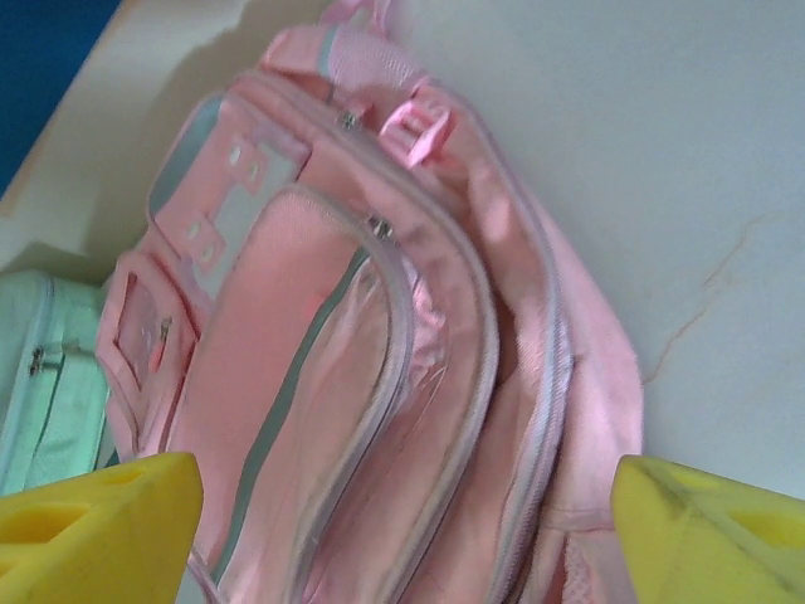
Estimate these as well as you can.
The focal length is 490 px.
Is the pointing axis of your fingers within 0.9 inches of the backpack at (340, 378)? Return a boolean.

false

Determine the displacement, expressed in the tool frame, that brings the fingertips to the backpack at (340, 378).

left by 1.0 inches, then down by 1.7 inches, then forward by 3.7 inches

